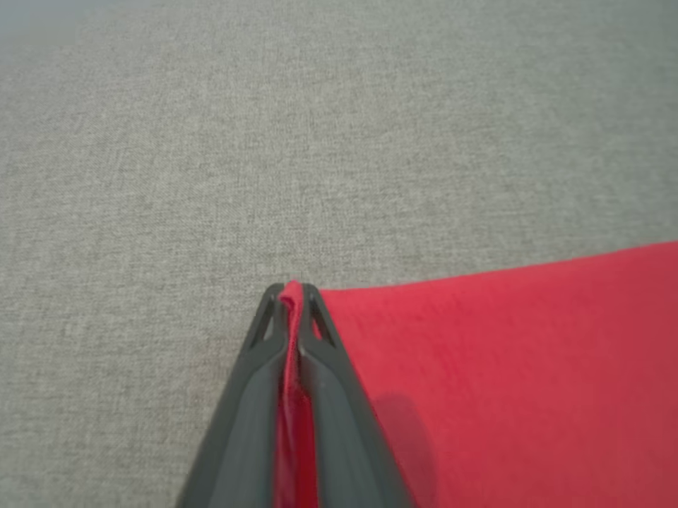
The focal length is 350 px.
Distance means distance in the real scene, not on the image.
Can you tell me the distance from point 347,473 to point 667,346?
102 mm

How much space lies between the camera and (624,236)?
0.12 m

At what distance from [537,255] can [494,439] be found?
0.06 meters

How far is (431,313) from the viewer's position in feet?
0.35

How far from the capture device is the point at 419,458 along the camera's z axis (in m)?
0.09

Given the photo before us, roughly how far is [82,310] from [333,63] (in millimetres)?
151

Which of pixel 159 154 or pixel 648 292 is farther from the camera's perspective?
pixel 159 154

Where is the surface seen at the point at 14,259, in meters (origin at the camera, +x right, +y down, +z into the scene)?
(-0.123, 0.002, 0.116)

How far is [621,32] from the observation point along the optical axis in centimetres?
17.8

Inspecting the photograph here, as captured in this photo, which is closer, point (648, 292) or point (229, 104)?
point (648, 292)

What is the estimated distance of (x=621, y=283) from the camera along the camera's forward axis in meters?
0.11

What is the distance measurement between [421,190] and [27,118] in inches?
7.61

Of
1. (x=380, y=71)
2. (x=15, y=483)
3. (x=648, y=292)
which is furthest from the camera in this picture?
(x=380, y=71)

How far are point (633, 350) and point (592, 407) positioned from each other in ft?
0.07

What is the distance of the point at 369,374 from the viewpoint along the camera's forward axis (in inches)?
3.84

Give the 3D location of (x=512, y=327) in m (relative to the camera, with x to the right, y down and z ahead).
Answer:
(0.049, 0.021, 0.104)

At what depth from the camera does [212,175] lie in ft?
0.43

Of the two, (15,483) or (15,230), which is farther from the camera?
(15,230)

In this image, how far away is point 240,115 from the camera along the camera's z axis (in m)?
0.15

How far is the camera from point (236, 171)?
0.436 ft

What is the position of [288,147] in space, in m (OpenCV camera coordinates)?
(-0.020, -0.043, 0.139)

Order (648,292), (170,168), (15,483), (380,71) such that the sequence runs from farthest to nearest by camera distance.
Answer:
(380,71) → (170,168) → (648,292) → (15,483)
